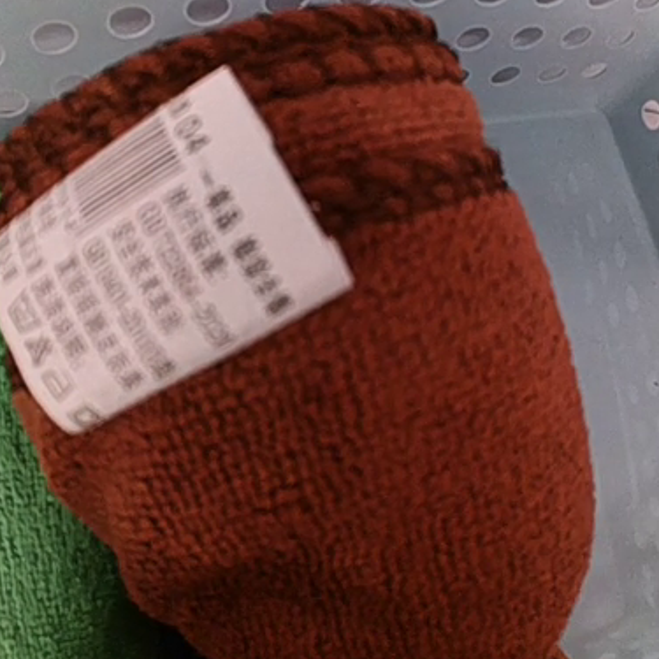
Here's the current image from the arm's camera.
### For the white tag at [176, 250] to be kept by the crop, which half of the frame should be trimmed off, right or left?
Right.

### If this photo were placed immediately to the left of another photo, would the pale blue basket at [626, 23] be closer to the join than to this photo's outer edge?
Yes.

